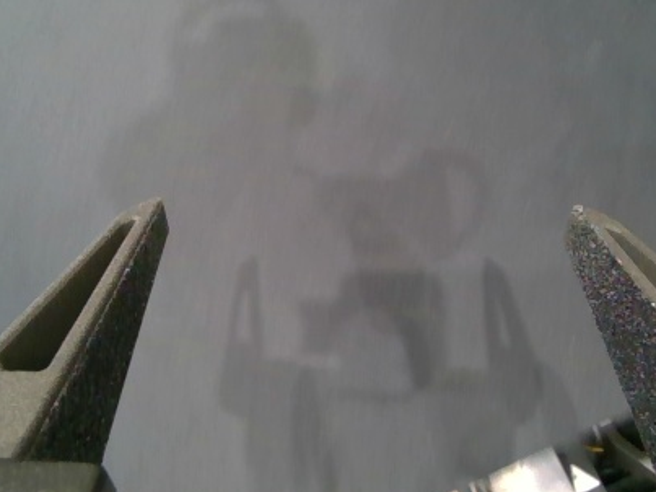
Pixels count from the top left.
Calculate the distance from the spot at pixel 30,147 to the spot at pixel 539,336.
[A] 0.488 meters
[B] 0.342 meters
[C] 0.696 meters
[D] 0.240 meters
D
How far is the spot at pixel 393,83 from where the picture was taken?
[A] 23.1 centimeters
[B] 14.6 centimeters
A
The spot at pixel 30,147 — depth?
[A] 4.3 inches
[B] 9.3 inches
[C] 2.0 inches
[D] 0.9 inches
B
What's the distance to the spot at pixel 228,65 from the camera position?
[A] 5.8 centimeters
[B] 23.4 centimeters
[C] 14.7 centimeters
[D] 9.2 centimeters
B
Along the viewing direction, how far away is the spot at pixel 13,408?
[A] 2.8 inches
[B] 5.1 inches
A
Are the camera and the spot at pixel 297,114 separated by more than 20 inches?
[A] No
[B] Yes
A
